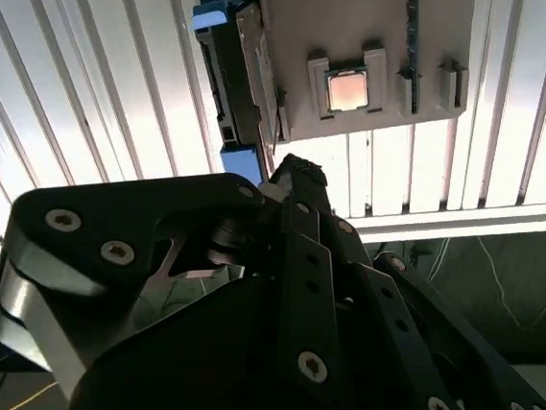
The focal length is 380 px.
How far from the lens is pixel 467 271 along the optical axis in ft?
4.958

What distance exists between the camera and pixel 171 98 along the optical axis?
0.361 meters

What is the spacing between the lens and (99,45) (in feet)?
1.110

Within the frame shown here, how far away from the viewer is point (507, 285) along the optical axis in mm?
1545

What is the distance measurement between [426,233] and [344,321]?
0.370 meters

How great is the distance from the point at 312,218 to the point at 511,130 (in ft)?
1.092

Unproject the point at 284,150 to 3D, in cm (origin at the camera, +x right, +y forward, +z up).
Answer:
(1.2, 38.1, 5.5)

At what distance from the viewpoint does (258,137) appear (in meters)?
0.211

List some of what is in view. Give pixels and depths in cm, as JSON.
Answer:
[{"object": "disk", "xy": [240, 80], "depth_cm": 19.5}]

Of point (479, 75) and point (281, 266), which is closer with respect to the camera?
point (281, 266)

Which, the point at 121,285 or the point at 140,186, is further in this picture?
the point at 140,186

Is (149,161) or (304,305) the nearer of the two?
(304,305)

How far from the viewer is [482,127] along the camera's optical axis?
36.1cm

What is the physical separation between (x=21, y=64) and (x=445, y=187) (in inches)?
17.11

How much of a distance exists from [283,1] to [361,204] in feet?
0.702

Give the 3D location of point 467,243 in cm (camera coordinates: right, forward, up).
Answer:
(74.7, 144.8, -14.7)

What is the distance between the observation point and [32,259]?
67mm

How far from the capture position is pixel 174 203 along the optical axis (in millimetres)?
92
